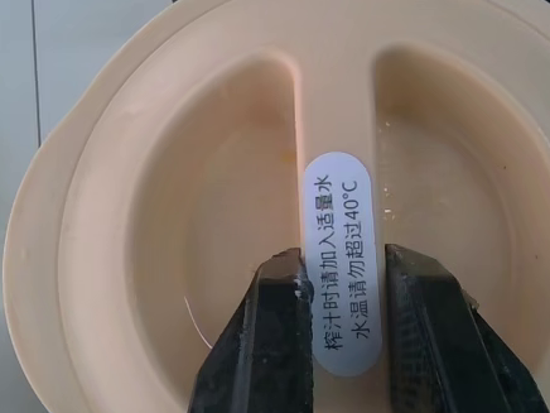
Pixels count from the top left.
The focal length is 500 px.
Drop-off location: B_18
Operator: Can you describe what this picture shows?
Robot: A black gripper is positioned around the central bar of a round, pale peach plastic item that has a white label with Chinese writing.
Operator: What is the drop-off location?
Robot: It is B_18.
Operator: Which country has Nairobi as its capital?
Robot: Nairobi is the capital of Kenya.
Operator: How much distance lies between the spot at pixel (x=213, y=294) and the pale yellow lid at (x=133, y=248), point to point, in centimeters? Digits only.
Robot: 2.4
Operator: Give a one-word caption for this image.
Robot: Gripping
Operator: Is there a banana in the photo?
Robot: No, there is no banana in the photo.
